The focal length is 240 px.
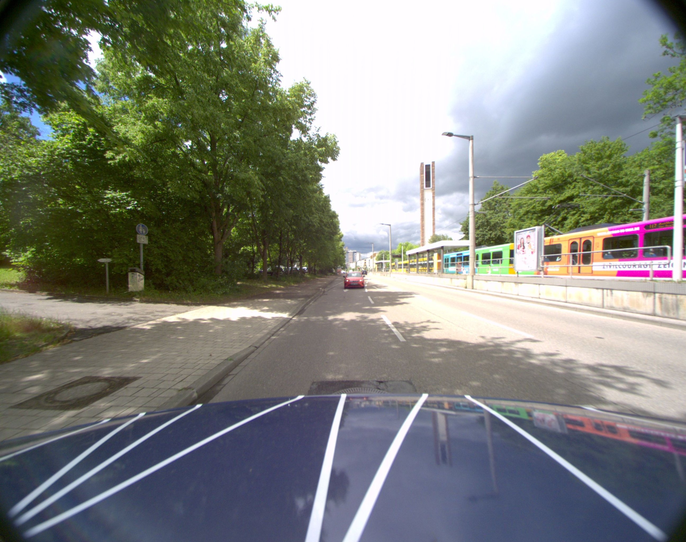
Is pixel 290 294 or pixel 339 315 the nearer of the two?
pixel 339 315

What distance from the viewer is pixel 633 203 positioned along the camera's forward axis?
1775 centimetres

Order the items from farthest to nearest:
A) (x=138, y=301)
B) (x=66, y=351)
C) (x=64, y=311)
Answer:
(x=138, y=301)
(x=64, y=311)
(x=66, y=351)

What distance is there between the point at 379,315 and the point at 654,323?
22.6 ft

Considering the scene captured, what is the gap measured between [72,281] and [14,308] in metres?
4.09

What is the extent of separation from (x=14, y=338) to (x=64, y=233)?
5.88 m

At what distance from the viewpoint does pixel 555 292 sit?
8946 millimetres

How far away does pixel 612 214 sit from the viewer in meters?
18.1

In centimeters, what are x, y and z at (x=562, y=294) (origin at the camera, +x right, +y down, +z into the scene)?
(782, 74, 863)

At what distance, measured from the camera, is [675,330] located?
17.2 feet

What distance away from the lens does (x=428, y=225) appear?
76896 mm

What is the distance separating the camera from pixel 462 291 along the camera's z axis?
14.9 meters

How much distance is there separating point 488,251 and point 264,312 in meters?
21.6

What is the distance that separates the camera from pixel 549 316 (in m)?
7.48

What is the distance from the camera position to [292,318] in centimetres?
865

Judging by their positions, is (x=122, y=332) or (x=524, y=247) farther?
(x=524, y=247)

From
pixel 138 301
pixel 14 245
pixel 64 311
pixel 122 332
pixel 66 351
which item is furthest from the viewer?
pixel 14 245

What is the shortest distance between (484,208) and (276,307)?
33709mm

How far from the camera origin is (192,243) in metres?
11.8

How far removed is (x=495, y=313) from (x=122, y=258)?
13.7m

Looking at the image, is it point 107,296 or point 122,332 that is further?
point 107,296

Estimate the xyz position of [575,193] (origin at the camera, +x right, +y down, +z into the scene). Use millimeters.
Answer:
(19463, -6761, 20281)

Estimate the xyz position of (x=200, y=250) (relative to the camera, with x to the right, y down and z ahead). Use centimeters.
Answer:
(-757, -120, 1264)
